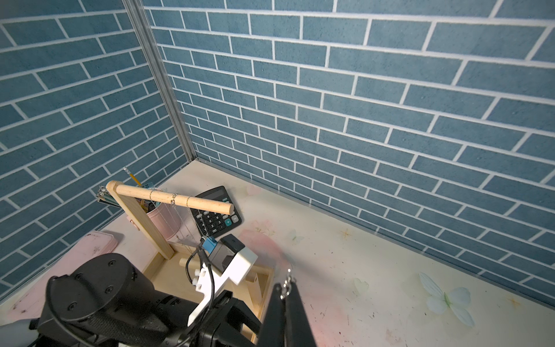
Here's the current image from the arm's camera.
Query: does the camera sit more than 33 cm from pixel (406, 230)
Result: Yes
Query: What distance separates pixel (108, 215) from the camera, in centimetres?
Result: 65.8
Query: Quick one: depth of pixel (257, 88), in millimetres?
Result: 513
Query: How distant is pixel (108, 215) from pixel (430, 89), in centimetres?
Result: 94.0
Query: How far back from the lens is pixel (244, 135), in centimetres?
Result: 64.3
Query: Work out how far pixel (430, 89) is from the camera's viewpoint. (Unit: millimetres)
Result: 342
